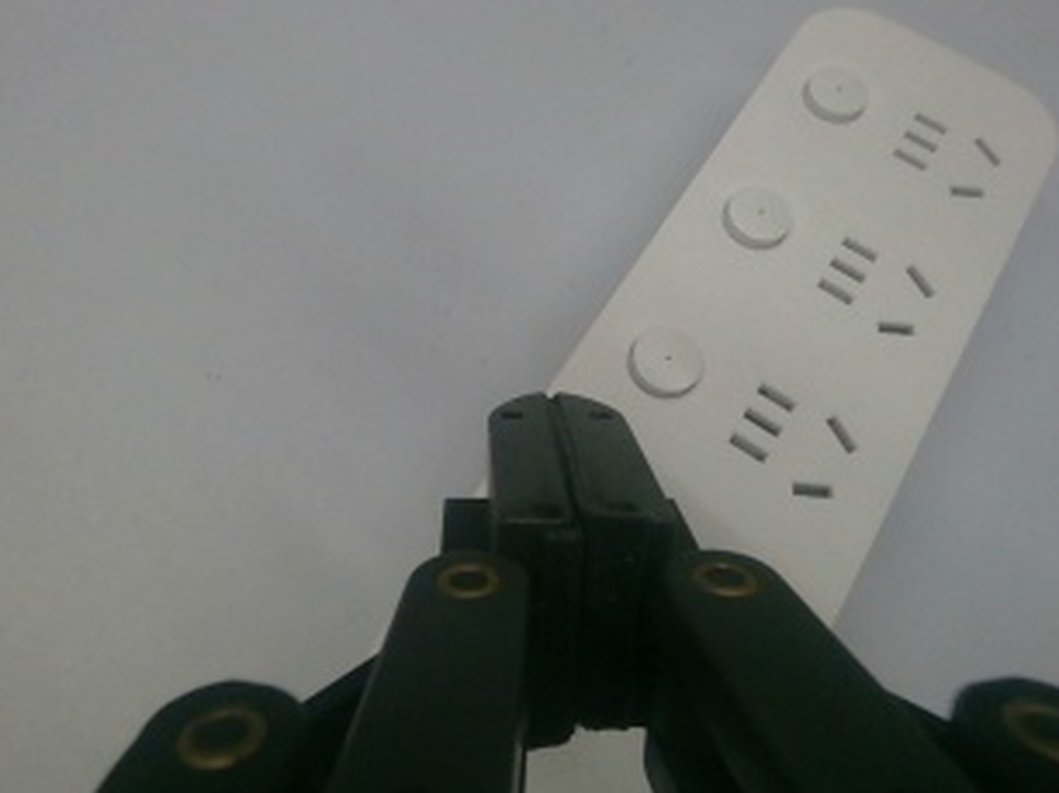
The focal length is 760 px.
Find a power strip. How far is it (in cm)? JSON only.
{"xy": [776, 341], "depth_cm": 15.2}
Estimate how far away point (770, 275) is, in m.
0.158
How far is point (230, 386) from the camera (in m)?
0.177
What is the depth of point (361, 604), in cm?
16.1
